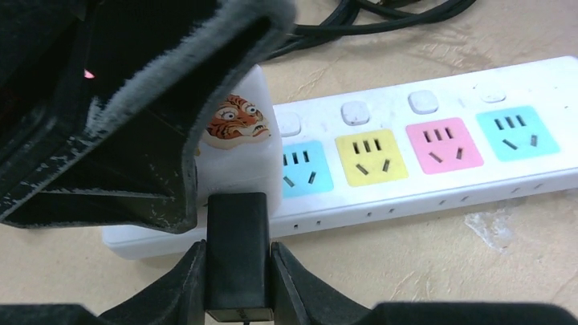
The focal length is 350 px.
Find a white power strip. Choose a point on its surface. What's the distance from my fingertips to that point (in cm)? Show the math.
Where the fingertips would meet: at (239, 259), depth: about 14.8 cm
White power strip: at (514, 156), depth: about 18.7 cm
Ahead = object depth - fingertip depth = 18.7 - 14.8 = 3.9 cm
Right of the fingertips: about 14.9 cm
Down from the fingertips: about -4.8 cm
Distance = sqrt(ahead^2 + right^2 + down^2) = sqrt(3.9^2 + 14.9^2 + (-4.8)^2) = 16.1 cm
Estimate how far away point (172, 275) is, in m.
0.11
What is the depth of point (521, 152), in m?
0.19
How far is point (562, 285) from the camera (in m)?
0.21
